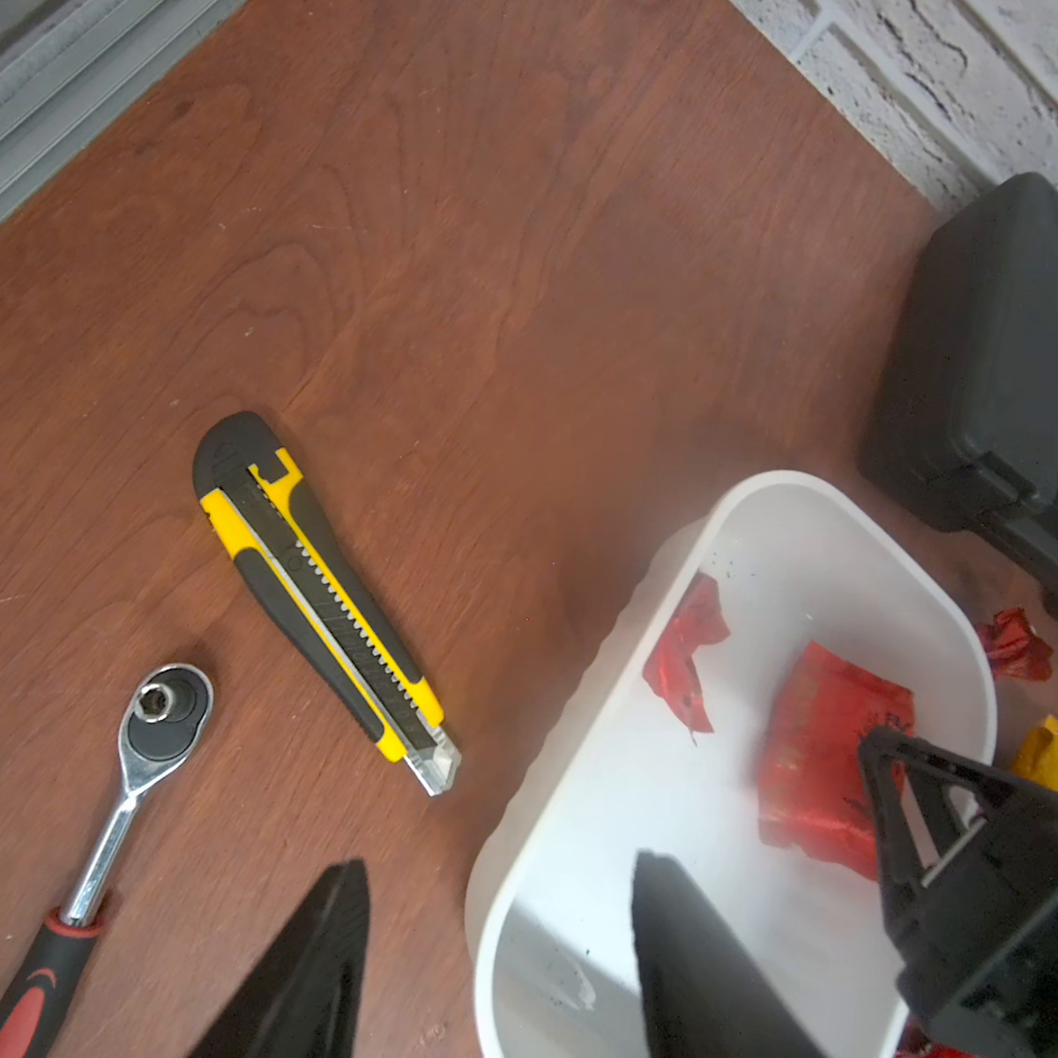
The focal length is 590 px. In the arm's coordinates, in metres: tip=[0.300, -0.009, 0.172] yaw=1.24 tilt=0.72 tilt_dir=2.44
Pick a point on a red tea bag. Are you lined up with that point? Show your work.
Red tea bag: pixel (832, 699)
Going straight down, the gripper lands at: (391, 748)
Offset right in the image ≈ 0.204 m
Offset up in the image ≈ 0.015 m
Image right, in the arm's axes = (cos(yaw), sin(yaw)) = (cos(1.24), sin(1.24)) = (0.325, 0.946)
Image up, in the arm's axes = (-sin(yaw), cos(yaw)) = (-0.946, 0.325)
Move = offset right * image right + offset up * image up = 0.204 * (0.325, 0.946) + 0.015 * (-0.946, 0.325) = (0.052, 0.198) m
Target = tip + move = (0.300, -0.009) + (0.052, 0.198) = (0.352, 0.189) m
Length of the move = sqrt(0.052^2 + 0.198^2) = 0.205 m
Lined up (within 0.02 m)? 0.205 >= 0.02, so no
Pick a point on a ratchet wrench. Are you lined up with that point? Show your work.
Ratchet wrench: pixel (168, 711)
Going straight down, the gripper lands at: (391, 748)
Offset right in the image ≈ -0.077 m
Offset up in the image ≈ 0.017 m
Image right, in the arm's axes = (cos(yaw), sin(yaw)) = (cos(1.24), sin(1.24)) = (0.325, 0.946)
Image up, in the arm's axes = (-sin(yaw), cos(yaw)) = (-0.946, 0.325)
Move = offset right * image right + offset up * image up = -0.077 * (0.325, 0.946) + 0.017 * (-0.946, 0.325) = (-0.041, -0.067) m
Target = tip + move = (0.300, -0.009) + (-0.041, -0.067) = (0.259, -0.076) m
Length of the move = sqrt((-0.041)^2 + (-0.067)^2) = 0.079 m
Lined up (within 0.02 m)? 0.079 >= 0.02, so no
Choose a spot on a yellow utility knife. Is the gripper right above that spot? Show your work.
Yellow utility knife: pixel (263, 509)
Going straight down, the gripper lands at: (391, 748)
Offset right in the image ≈ -0.054 m
Offset up in the image ≈ 0.087 m
Image right, in the arm's axes = (cos(yaw), sin(yaw)) = (cos(1.24), sin(1.24)) = (0.325, 0.946)
Image up, in the arm's axes = (-sin(yaw), cos(yaw)) = (-0.946, 0.325)
Move = offset right * image right + offset up * image up = -0.054 * (0.325, 0.946) + 0.087 * (-0.946, 0.325) = (-0.100, -0.023) m
Target = tip + move = (0.300, -0.009) + (-0.100, -0.023) = (0.200, -0.032) m
Length of the move = sqrt((-0.100)^2 + (-0.023)^2) = 0.103 m
Lined up (within 0.02 m)? 0.103 >= 0.02, so no
